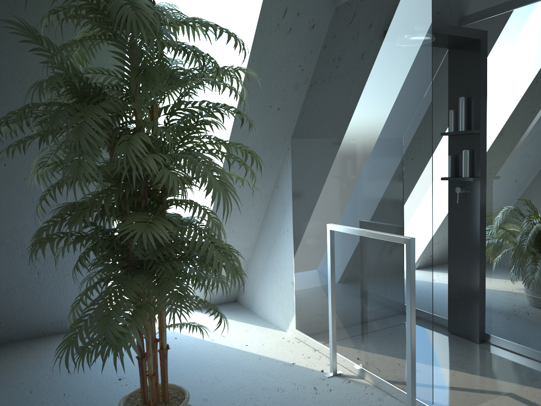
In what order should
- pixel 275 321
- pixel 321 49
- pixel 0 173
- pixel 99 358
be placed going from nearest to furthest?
pixel 0 173
pixel 321 49
pixel 99 358
pixel 275 321

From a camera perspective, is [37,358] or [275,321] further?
[275,321]

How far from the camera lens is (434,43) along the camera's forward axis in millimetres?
2944

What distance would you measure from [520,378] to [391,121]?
1578 mm

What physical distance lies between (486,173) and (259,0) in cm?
175

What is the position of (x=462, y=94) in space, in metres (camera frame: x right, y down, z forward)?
(1.23, -0.70, 3.02)

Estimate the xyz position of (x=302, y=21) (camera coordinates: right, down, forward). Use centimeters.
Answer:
(18, -100, 259)

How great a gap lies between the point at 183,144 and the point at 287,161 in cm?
143

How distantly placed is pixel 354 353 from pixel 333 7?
1.95 m

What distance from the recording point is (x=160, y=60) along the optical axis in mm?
1888

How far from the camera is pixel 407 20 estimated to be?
2.14m

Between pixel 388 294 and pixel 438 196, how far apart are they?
124cm

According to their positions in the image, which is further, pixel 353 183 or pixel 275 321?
pixel 275 321

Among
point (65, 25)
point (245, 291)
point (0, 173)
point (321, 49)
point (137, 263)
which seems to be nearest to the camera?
point (137, 263)

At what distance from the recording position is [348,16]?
250 cm

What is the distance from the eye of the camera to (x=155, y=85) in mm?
1616

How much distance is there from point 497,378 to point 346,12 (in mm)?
2144

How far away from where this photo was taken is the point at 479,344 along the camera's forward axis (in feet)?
9.93

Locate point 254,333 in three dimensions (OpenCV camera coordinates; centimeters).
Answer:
(-11, 93, 333)

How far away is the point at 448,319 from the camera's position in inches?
128

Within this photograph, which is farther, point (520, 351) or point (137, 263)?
point (520, 351)

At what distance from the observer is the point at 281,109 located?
293 cm

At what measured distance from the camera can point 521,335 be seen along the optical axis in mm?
2833
